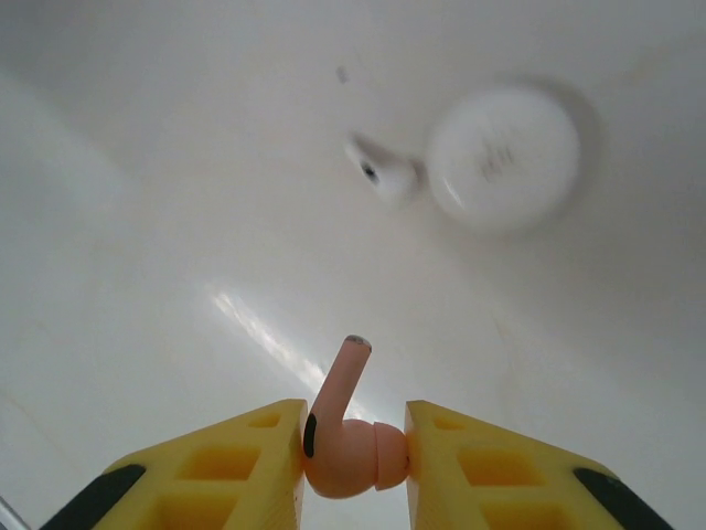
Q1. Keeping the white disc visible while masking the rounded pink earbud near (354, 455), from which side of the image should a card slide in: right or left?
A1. Left

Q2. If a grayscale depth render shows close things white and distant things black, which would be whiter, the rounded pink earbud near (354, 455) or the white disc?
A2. The rounded pink earbud

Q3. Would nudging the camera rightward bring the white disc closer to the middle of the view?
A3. Yes

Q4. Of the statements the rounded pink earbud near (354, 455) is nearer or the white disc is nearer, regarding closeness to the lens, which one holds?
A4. The rounded pink earbud is nearer

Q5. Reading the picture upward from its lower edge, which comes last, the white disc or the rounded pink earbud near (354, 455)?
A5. The white disc

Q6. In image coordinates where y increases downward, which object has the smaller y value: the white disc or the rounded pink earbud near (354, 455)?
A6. The white disc

